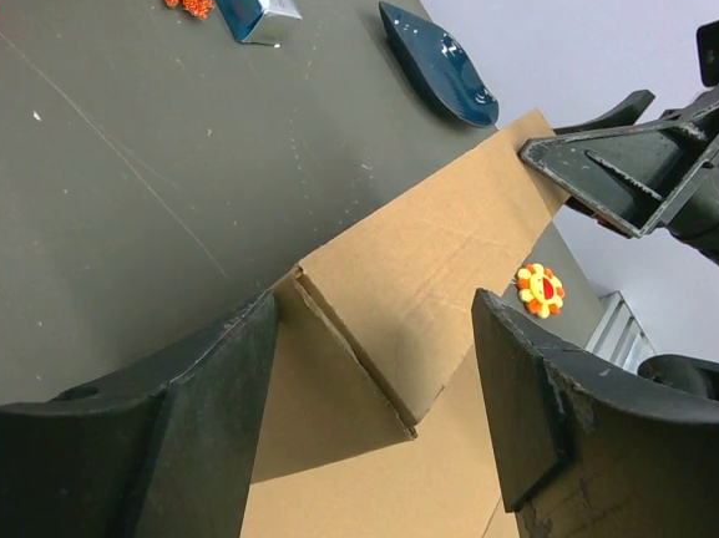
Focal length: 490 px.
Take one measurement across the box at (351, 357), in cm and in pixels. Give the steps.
Actual span ≈ 18.0 cm
Opposite edges: (280, 476), (480, 144)
Apparent span = sqrt((480 - 280)^2 + (476 - 144)^2) = 388 px
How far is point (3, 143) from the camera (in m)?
0.273
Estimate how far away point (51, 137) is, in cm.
29.1
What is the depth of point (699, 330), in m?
0.708
